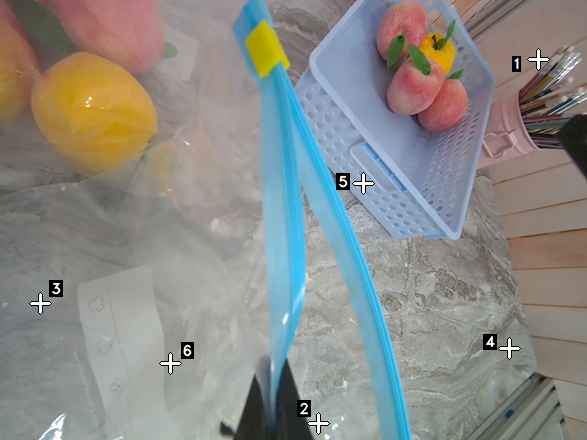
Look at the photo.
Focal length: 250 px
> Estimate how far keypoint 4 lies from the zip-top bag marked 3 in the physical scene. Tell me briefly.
Roughly 0.673 m.
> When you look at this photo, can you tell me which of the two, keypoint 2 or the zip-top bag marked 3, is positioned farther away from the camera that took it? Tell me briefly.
Keypoint 2 is further away.
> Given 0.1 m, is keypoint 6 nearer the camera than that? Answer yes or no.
no
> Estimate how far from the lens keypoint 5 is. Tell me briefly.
Keypoint 5 sits about 0.312 m away.
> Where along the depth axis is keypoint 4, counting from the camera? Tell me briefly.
About 0.478 m from the camera.
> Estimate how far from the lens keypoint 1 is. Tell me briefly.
About 0.513 m from the camera.
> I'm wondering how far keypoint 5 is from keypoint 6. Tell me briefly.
approx 0.268 m
